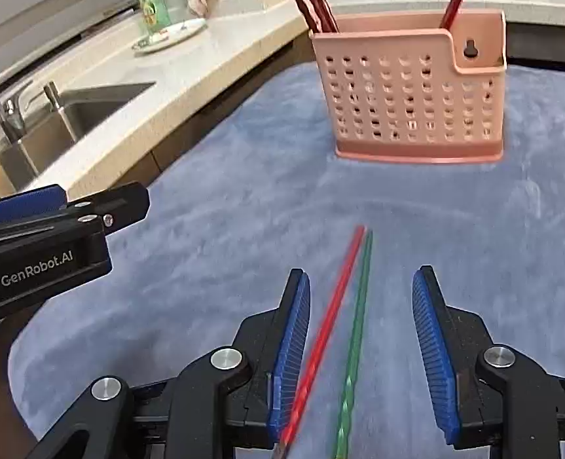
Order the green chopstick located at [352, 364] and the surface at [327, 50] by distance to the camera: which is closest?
the green chopstick located at [352, 364]

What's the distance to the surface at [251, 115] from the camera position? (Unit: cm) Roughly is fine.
58 cm

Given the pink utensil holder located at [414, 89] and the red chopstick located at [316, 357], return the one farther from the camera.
the pink utensil holder

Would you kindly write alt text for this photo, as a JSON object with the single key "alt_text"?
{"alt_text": "Black gripper fingers with blue pads reach over a blue-grey table towards a red stick and a green stick, with a pink perforated holder behind."}

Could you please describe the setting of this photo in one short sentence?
It looks like a kitchen, with a sink set into a pale countertop beside a table.

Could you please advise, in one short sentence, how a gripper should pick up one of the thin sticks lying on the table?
Close the fingers gently across the middle of the stick, taking care not to catch the one next to it.

